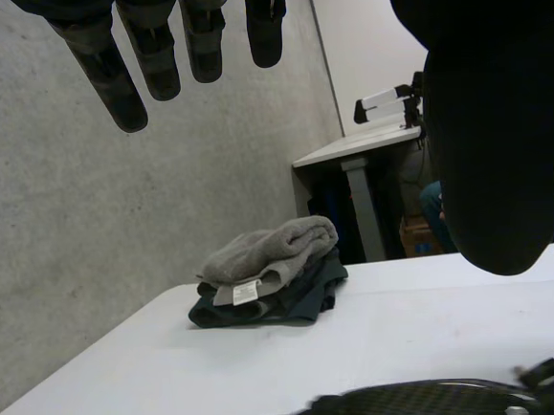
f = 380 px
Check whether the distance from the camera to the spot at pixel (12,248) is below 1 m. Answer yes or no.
yes
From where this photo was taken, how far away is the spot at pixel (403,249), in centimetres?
approximately 189.9 cm
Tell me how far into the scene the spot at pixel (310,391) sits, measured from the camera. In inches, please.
approximately 16.2 in
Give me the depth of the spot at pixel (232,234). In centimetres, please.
approximately 123.3 cm
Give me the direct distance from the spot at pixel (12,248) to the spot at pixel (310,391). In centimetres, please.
approximately 54.5 cm
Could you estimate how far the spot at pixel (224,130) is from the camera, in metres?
approximately 1.300 m
